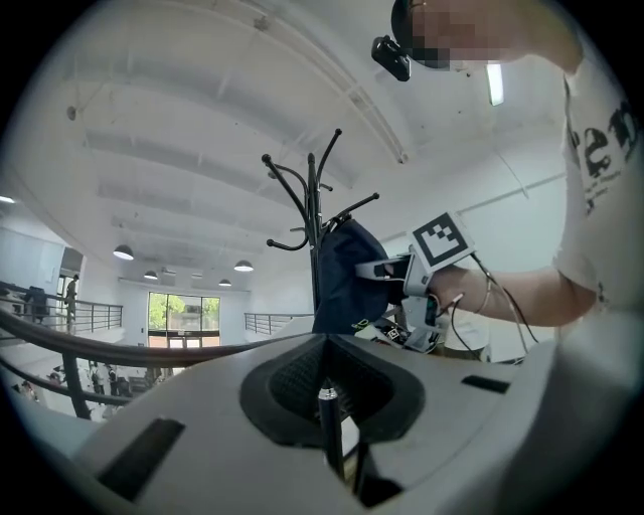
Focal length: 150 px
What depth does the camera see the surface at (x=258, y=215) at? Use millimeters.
4138 millimeters
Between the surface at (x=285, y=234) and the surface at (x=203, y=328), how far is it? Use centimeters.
540.1 centimeters
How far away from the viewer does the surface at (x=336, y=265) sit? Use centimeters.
28.6 centimeters
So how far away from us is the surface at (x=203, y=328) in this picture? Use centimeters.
516.6 centimeters
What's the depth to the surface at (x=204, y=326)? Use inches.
205.6 inches
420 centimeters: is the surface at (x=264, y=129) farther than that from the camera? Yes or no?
No
